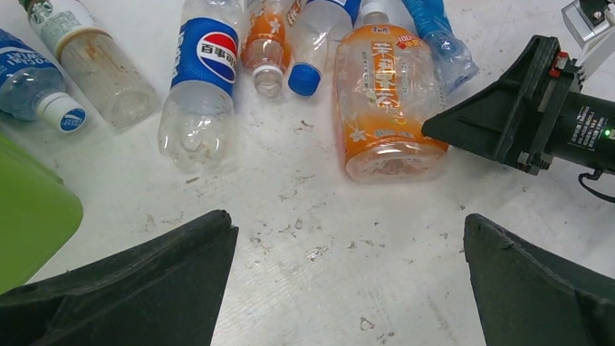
> Going by the photo, to move the orange juice bottle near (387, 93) to where the lime-green bin near (30, 210) is, would you go right or left?
left
> For the orange juice bottle to reach the lime-green bin near (30, 210), which vertical direction in the image does it need to move?
down
